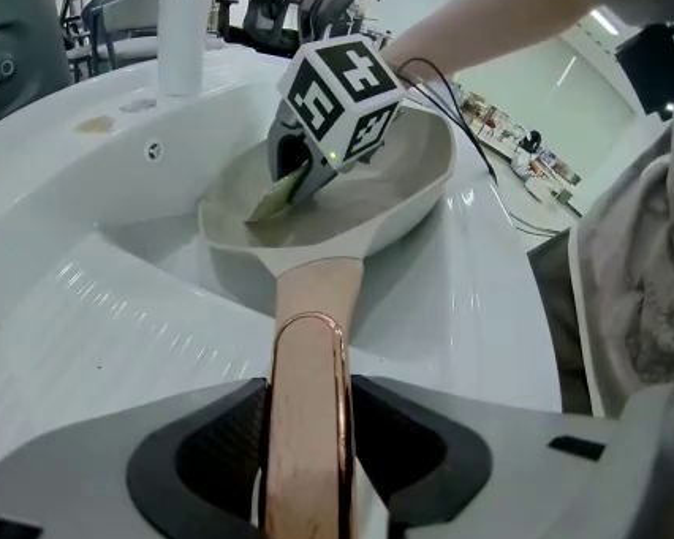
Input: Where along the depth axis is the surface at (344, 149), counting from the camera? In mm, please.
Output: Its depth is about 175 millimetres.
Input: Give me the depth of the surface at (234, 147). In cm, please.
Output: Close to 31.3 centimetres.
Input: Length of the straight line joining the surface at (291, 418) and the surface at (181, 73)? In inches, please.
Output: Best guess: 12.8 inches.
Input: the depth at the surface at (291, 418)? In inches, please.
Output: Looks like 3.0 inches.
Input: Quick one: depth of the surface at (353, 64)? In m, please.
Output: 0.142 metres.
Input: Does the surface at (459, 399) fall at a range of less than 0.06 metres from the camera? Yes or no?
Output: no
